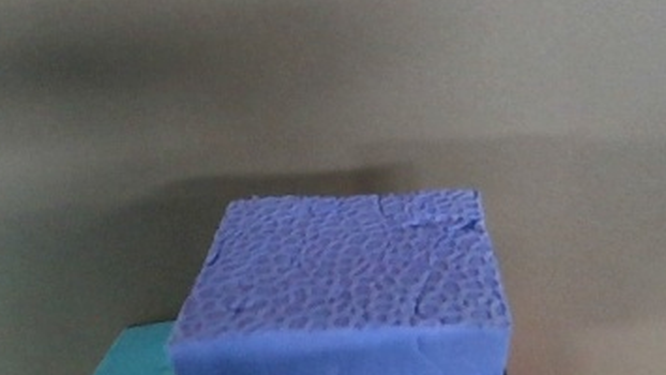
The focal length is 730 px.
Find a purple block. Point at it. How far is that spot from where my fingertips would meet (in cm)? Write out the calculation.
Where the fingertips would meet: at (352, 372), depth ≈ 16.4 cm
Purple block: at (331, 310), depth ≈ 12.5 cm
Forward = object depth − fingertip depth = 12.5 − 16.4 = -3.9 cm
Right of the fingertips ≈ -0.1 cm
Down from the fingertips ≈ -2.5 cm
Distance = √(forward² + right² + down²) = √((-3.9)² + (-0.1)² + (-2.5)²) = 4.6 cm
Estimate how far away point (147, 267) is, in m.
0.243
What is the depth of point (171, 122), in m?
0.228
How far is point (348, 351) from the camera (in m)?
0.120
